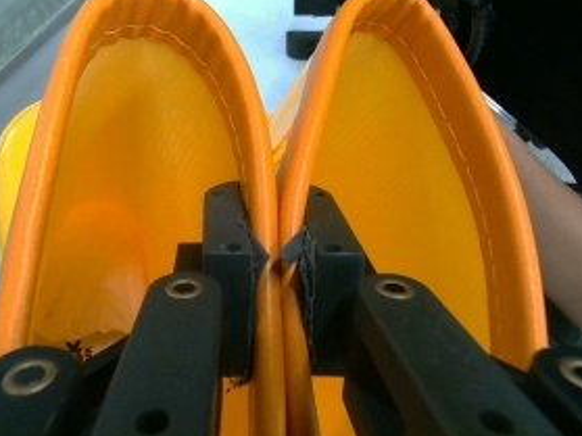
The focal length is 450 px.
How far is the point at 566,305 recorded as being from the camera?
0.501 meters

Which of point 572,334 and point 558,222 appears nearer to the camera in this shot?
point 558,222

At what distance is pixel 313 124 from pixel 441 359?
0.214ft

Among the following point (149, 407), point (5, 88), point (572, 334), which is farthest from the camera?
point (572, 334)

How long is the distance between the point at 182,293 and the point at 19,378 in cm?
2.9

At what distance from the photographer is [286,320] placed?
90mm

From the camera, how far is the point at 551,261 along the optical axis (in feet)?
1.580

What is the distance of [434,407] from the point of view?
0.054 m

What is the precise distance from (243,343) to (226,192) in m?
0.044

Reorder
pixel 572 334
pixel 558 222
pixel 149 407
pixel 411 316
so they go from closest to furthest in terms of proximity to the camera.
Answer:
pixel 149 407
pixel 411 316
pixel 558 222
pixel 572 334

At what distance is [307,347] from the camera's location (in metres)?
0.089

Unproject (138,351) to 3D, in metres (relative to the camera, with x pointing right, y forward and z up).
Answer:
(-0.021, 0.060, -0.018)

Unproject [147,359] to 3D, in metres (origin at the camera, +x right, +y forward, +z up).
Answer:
(-0.019, 0.058, -0.019)

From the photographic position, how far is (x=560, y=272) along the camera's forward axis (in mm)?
483

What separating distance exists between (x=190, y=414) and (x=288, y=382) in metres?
0.038

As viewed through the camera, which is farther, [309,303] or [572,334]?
[572,334]

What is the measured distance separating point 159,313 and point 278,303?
29 mm

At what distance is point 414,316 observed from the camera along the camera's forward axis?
73 millimetres

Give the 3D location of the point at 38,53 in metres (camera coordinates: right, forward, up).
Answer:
(-0.196, 0.333, 0.129)

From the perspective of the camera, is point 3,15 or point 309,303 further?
point 3,15

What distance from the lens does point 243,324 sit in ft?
0.275

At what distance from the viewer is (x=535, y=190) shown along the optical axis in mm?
468

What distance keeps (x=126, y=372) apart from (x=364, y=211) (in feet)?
0.508
